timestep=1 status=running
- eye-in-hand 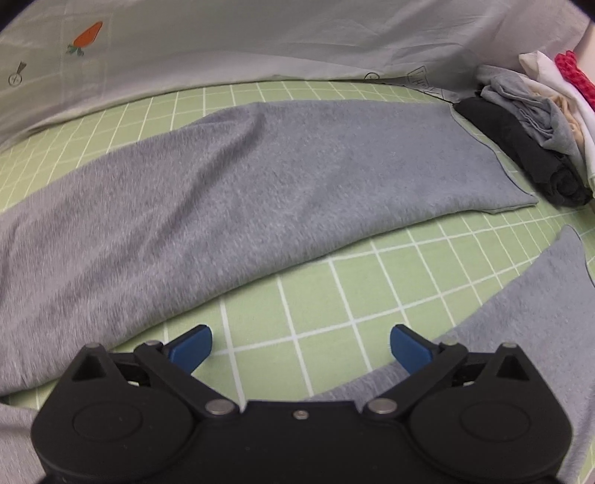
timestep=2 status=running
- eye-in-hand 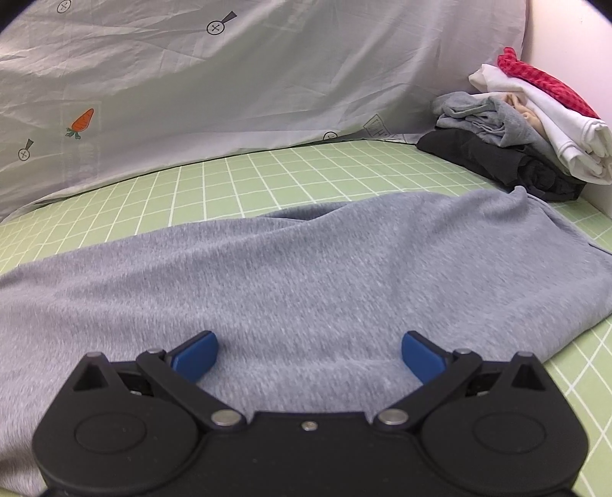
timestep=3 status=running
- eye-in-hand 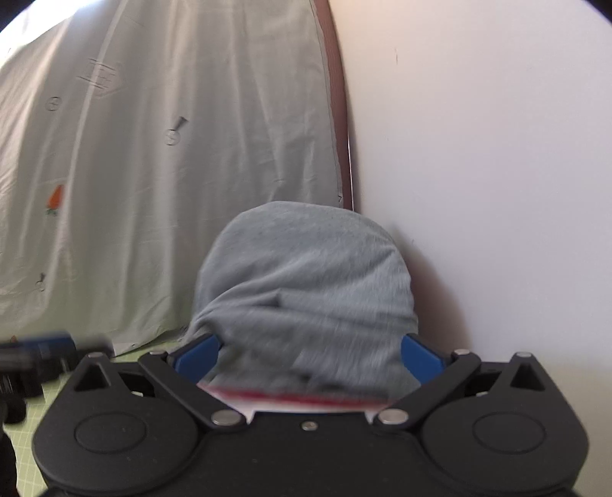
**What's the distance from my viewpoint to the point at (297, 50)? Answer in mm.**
Around 341 mm.

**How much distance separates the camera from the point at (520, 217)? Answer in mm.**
Around 155 mm.

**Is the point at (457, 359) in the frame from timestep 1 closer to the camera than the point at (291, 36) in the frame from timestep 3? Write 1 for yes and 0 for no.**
1

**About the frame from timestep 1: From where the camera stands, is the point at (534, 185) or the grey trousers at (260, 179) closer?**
The grey trousers at (260, 179).

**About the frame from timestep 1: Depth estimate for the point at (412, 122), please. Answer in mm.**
Around 339 mm.

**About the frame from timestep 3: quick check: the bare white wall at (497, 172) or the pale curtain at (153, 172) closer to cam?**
The bare white wall.

